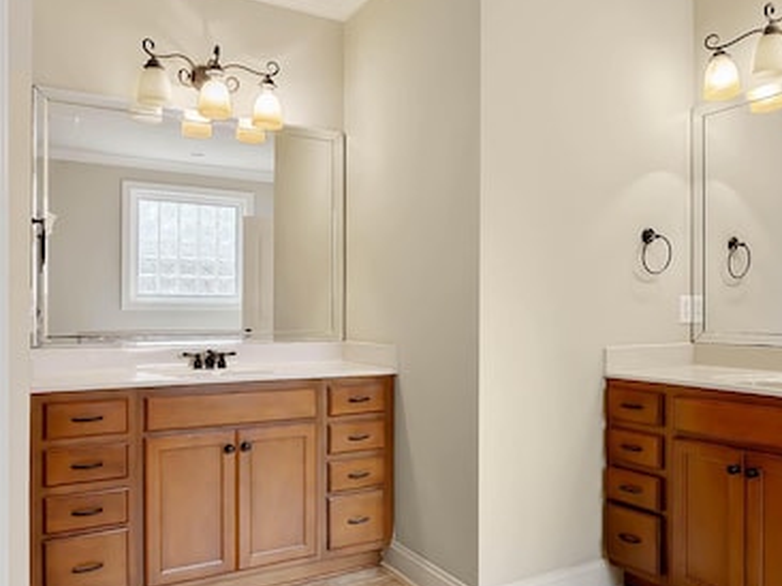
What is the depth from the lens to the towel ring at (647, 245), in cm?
293.6
